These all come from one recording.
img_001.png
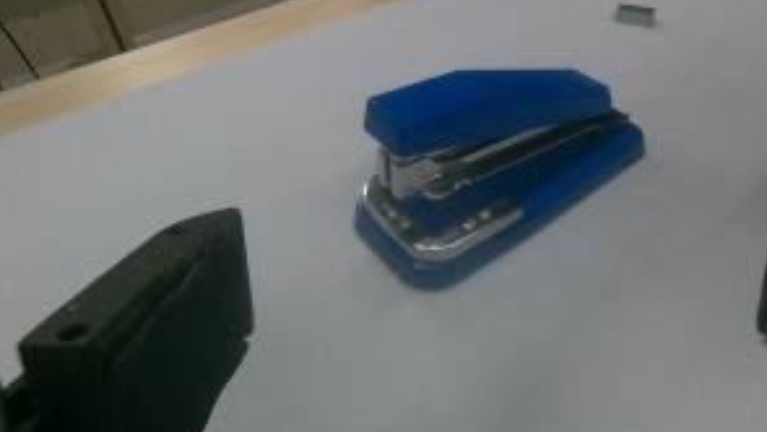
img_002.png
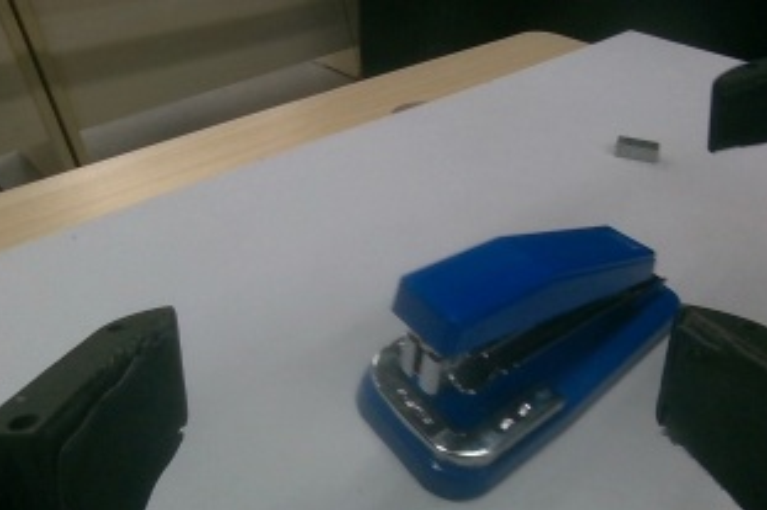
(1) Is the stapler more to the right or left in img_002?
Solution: right
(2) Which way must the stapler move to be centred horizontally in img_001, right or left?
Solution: left
